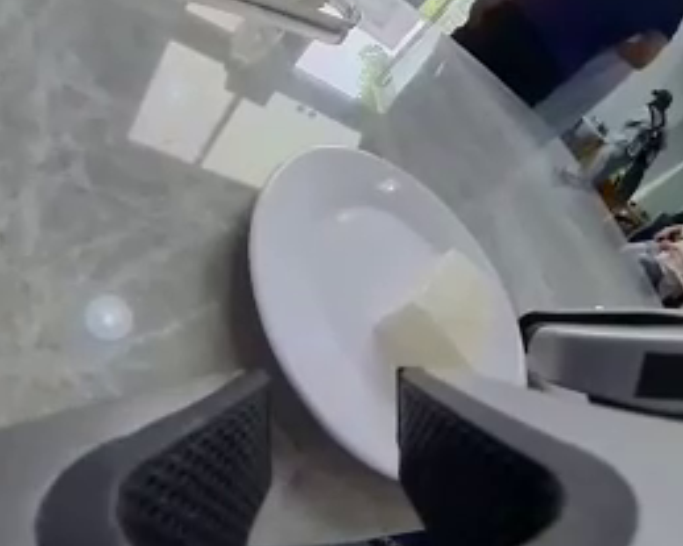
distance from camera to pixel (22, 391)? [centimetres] 8.1
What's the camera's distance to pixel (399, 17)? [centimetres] 48.0
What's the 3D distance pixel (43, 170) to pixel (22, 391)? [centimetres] 6.6
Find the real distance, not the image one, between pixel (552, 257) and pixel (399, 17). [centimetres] 38.8
